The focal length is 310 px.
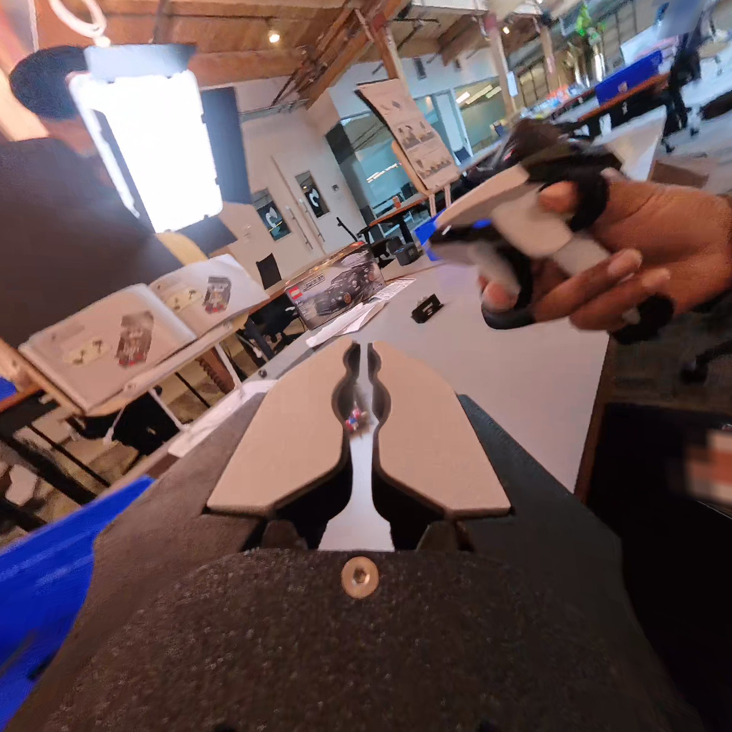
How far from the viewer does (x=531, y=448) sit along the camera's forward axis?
24.8 centimetres

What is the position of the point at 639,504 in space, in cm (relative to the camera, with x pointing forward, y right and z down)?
(22.1, 19.7, 10.0)

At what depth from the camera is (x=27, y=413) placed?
131.7 cm

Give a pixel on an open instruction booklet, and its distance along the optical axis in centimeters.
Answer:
(131, 329), 50.5 centimeters

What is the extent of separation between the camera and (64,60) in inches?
45.72

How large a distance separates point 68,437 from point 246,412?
338.3cm

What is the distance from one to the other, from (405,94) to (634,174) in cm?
100.6

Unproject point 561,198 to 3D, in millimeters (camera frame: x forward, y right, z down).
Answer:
(171, 109, -93)

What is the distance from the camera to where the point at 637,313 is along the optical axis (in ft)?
0.63

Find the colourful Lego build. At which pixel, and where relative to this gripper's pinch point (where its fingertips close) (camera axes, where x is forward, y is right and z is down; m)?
(356, 420), offset (0.237, -0.011, 0.077)

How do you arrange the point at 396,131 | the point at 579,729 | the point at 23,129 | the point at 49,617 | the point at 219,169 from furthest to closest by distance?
the point at 23,129 → the point at 396,131 → the point at 219,169 → the point at 49,617 → the point at 579,729

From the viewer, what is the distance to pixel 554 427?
254 mm

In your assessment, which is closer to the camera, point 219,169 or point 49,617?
point 49,617

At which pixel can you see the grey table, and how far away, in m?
(495, 376), 0.342 m

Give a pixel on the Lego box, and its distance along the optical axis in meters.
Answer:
(336, 289), 0.878 meters

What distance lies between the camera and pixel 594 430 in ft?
0.80

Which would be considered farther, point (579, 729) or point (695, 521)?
point (695, 521)

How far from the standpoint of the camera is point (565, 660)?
41 millimetres

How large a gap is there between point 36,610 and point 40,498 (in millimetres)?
4407

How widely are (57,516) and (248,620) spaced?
12.976ft

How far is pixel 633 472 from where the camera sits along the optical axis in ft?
0.75
